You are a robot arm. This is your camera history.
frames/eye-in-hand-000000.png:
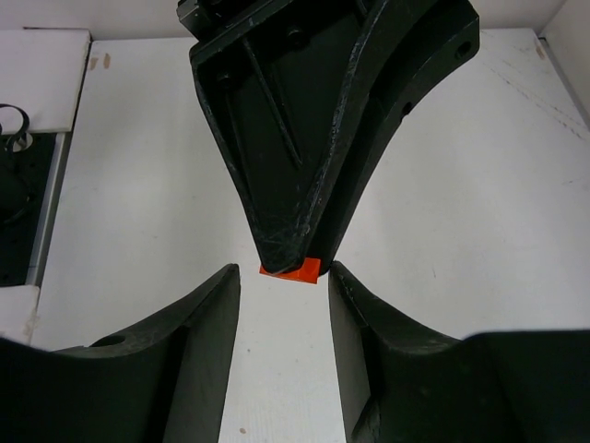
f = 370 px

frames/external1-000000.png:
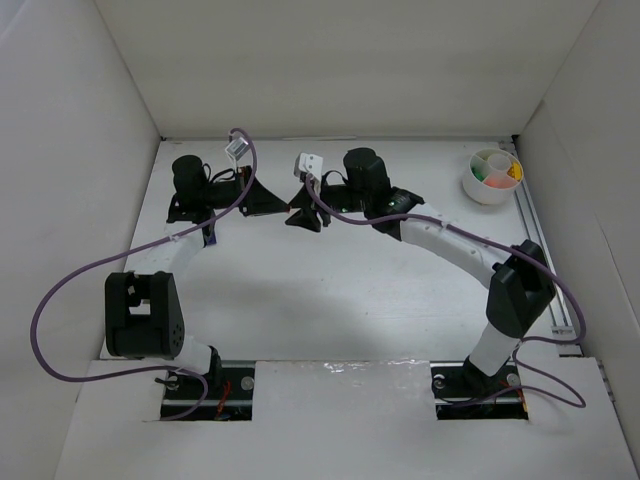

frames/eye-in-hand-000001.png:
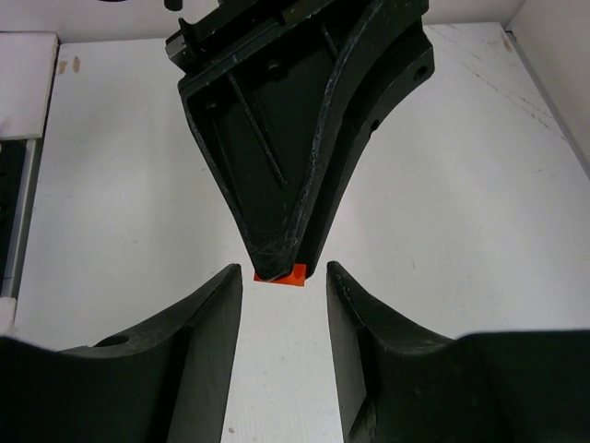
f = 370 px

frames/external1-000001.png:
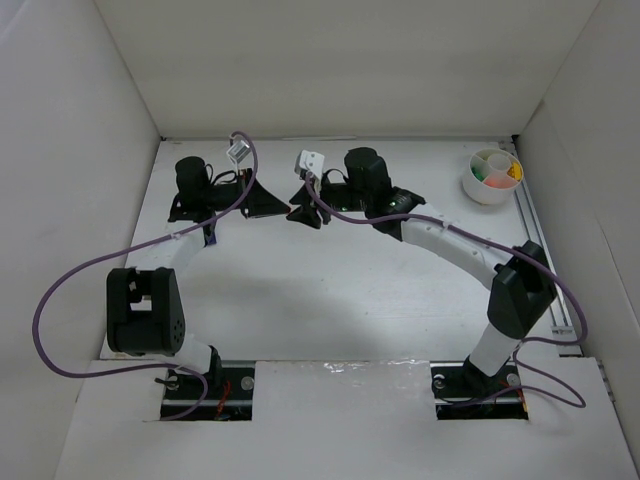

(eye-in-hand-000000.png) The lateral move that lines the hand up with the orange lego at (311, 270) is 1 centimetre right.
